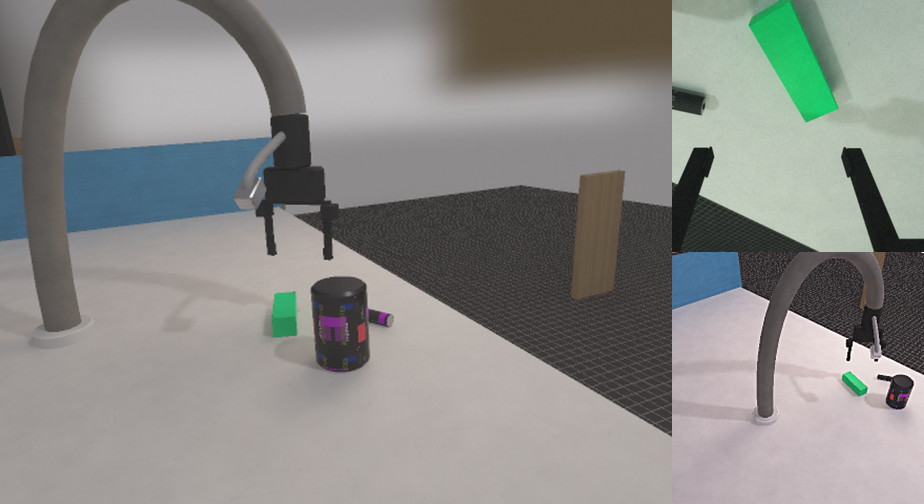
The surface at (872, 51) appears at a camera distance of 23 cm.
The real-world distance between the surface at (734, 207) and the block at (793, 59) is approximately 30 cm.
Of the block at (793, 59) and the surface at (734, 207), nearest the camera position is the block at (793, 59).
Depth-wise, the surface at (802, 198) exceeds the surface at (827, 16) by 17 cm.
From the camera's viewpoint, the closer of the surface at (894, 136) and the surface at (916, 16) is the surface at (916, 16).
